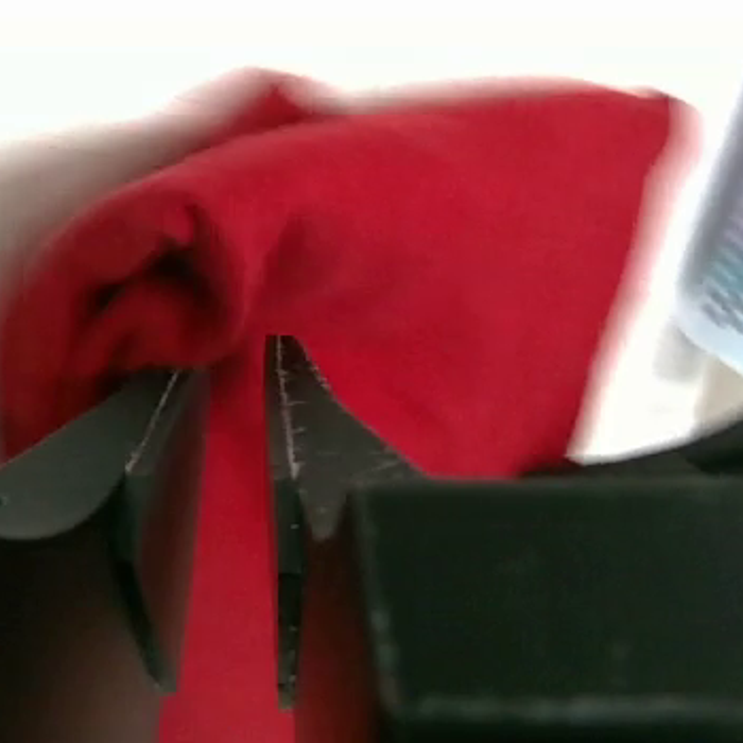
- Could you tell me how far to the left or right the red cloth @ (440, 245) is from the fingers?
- right by 53 mm
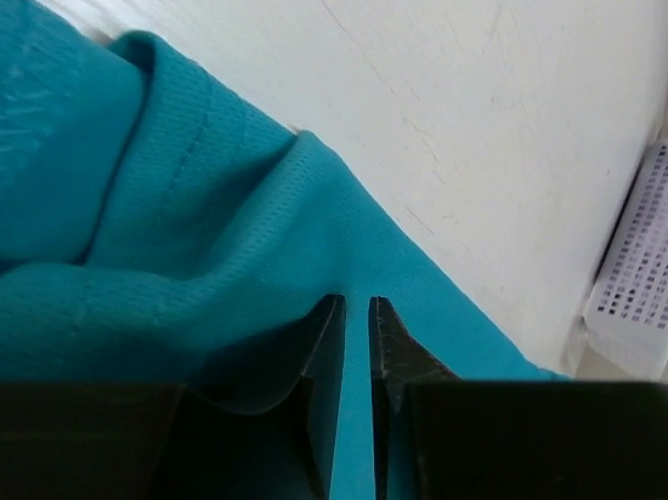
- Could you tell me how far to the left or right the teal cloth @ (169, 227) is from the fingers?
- left by 36 mm
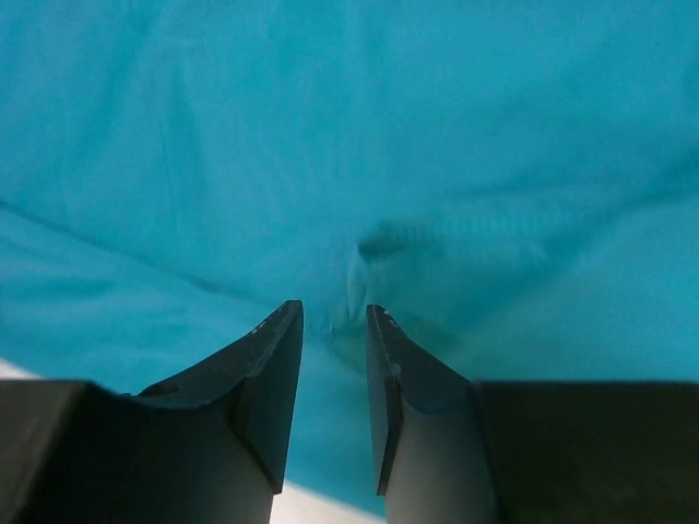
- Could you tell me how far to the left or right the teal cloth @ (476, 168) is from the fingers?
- right by 59 mm
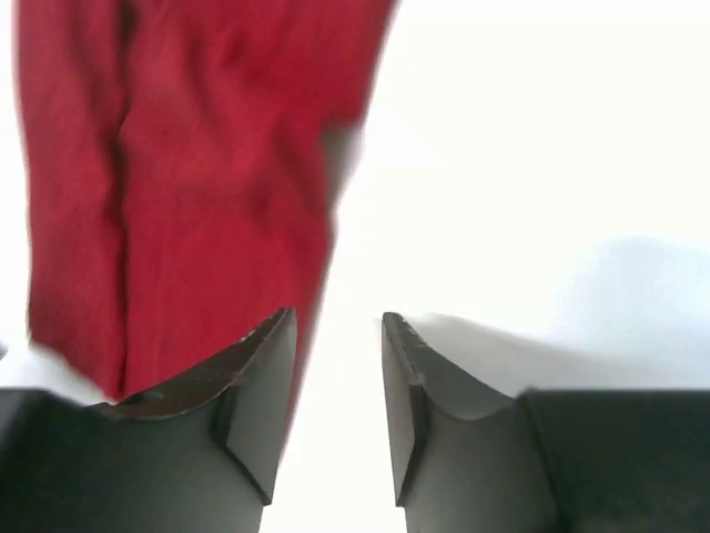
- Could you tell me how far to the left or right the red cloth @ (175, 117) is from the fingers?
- left by 86 mm
